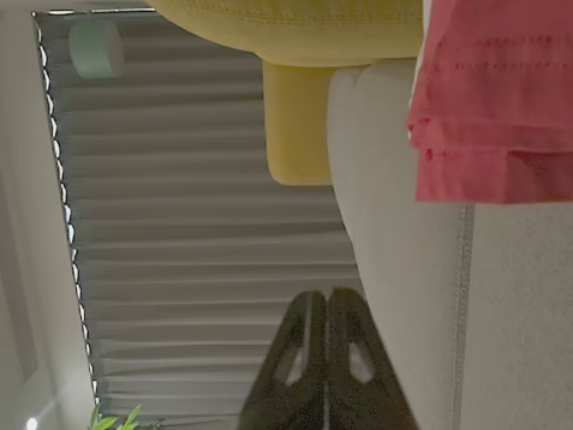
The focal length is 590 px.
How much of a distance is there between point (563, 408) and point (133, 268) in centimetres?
398.9

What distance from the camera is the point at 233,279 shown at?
406.1cm

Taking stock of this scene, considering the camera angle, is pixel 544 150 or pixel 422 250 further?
pixel 422 250

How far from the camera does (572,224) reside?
0.809ft

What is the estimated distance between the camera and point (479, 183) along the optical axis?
145mm

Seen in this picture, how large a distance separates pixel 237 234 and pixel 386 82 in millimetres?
2987

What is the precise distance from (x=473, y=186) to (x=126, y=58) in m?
3.898

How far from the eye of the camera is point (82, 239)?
4.037 meters

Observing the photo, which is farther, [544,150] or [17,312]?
[17,312]

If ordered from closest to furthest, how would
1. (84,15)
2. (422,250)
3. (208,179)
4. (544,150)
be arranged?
(544,150) < (422,250) < (84,15) < (208,179)

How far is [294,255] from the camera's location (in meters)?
4.018

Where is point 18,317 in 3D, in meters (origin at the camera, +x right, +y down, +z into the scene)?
(-1.705, 0.660, 3.840)

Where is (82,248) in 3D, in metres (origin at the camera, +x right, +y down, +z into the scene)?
(-1.361, 0.227, 4.048)

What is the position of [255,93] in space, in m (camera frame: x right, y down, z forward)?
(-0.189, -0.759, 3.806)

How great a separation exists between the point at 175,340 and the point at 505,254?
13.253 feet

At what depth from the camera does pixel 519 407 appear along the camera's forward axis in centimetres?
30.3

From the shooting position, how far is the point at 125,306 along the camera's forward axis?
412.2 centimetres

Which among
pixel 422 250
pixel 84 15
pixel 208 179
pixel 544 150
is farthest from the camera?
pixel 208 179

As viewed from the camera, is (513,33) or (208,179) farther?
(208,179)

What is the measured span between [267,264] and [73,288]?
130.2 cm

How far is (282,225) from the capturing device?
3.977 meters

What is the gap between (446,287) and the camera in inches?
25.27

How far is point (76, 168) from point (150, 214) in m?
0.546
